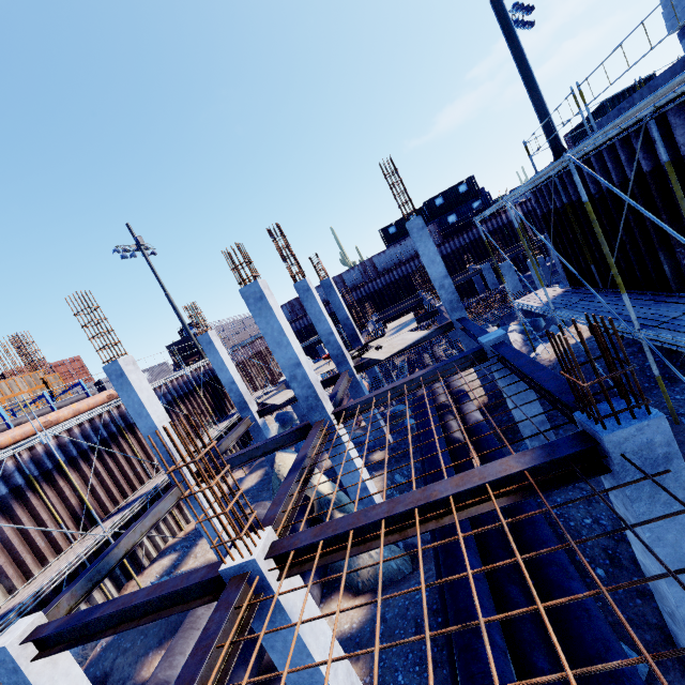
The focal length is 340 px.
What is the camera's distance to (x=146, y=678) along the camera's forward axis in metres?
9.28

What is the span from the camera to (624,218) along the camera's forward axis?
27.8 feet

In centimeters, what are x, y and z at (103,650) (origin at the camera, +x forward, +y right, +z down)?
(1001, -699, 899)

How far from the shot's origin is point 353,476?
9.64 m

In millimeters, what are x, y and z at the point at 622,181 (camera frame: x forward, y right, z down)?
(8125, 6640, -3821)

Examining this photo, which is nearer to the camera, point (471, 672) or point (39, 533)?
point (471, 672)

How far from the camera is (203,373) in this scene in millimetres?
23109

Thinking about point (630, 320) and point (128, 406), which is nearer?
point (630, 320)

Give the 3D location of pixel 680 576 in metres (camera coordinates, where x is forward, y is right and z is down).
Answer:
(3.73, 3.68, 2.55)

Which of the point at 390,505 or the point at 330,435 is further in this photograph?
the point at 330,435

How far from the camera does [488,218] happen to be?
114 feet

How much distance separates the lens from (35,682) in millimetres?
5770

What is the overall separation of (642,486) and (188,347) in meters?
31.3

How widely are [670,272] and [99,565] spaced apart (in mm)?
14605

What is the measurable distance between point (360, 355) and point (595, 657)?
1184 cm

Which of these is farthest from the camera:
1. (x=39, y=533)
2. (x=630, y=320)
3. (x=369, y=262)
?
(x=369, y=262)

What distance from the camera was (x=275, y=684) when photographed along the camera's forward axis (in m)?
6.54

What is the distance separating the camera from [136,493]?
14844 millimetres

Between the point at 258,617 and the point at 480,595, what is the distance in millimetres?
3178

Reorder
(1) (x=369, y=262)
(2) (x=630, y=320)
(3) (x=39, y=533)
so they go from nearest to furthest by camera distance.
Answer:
(2) (x=630, y=320), (3) (x=39, y=533), (1) (x=369, y=262)

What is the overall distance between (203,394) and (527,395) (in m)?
19.4

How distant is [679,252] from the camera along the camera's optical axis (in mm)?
7430

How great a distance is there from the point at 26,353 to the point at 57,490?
32.7 ft
